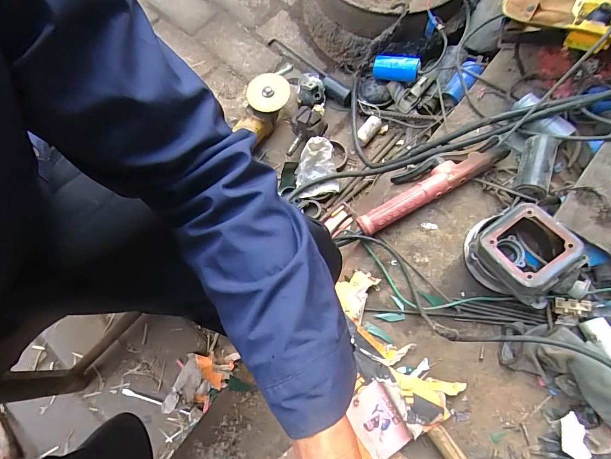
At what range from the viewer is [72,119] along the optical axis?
0.196m

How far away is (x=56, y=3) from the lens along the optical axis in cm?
16.8

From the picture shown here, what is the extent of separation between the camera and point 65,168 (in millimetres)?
370

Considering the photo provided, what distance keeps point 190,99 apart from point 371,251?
46.3cm

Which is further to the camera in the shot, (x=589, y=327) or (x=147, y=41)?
(x=589, y=327)

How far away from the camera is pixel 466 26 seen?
870 mm

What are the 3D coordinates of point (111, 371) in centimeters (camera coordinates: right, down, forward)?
(-40.6, 29.6, 74.2)

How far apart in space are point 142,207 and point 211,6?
907 millimetres

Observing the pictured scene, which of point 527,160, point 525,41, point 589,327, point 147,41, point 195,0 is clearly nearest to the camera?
point 147,41

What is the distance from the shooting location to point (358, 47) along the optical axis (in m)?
0.872

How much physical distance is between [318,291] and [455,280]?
1.355 ft

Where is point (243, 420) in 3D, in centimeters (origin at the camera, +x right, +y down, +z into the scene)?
(-9.8, 30.0, 55.6)

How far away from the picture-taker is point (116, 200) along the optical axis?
36.4cm

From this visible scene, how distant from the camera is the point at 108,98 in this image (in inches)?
7.96

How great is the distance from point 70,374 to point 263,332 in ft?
2.094

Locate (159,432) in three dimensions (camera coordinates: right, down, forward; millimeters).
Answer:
(-286, 398, 697)

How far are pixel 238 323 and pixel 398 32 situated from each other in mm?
797

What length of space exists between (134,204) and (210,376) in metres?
0.479

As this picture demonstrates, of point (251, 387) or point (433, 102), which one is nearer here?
point (251, 387)

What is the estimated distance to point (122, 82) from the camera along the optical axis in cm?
20.5

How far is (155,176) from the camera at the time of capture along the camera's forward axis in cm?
24.7

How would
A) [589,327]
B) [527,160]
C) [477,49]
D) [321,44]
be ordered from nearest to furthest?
[589,327] → [527,160] → [477,49] → [321,44]

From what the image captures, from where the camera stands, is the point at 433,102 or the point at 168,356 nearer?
the point at 168,356
